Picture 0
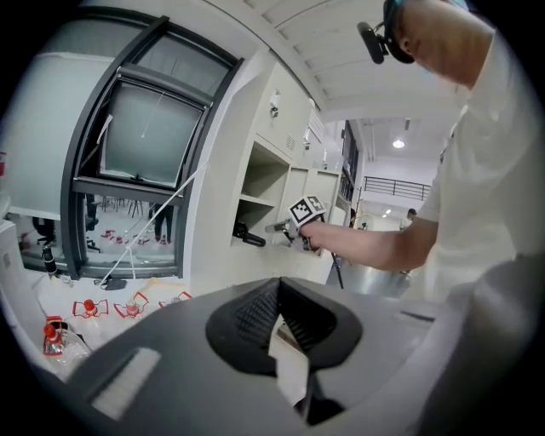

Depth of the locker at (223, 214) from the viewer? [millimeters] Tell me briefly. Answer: The depth is 460 mm.
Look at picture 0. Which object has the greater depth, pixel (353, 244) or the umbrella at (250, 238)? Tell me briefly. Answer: the umbrella at (250, 238)
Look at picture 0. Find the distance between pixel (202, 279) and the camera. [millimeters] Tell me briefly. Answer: Close to 568 mm.
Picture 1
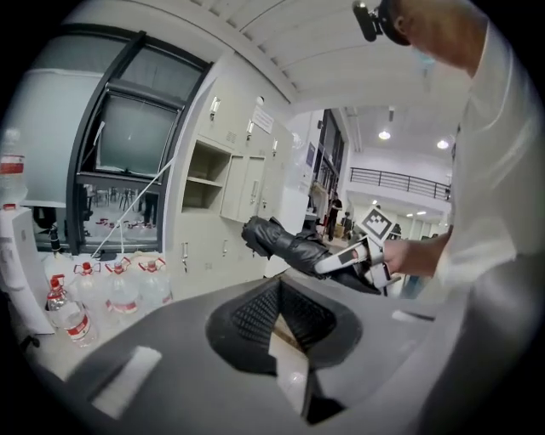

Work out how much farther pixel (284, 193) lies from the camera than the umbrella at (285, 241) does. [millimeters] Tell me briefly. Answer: Estimated 995 mm.
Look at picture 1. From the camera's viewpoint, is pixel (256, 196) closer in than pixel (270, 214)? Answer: yes
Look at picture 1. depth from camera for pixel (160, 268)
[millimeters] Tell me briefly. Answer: Roughly 730 mm.
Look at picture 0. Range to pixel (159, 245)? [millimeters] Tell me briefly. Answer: Pixel (159, 245) sits about 878 mm away.
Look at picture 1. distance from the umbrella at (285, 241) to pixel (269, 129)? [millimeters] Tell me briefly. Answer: 1033 mm
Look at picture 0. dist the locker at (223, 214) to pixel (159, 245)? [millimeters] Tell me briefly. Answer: About 942 mm, straight-line.
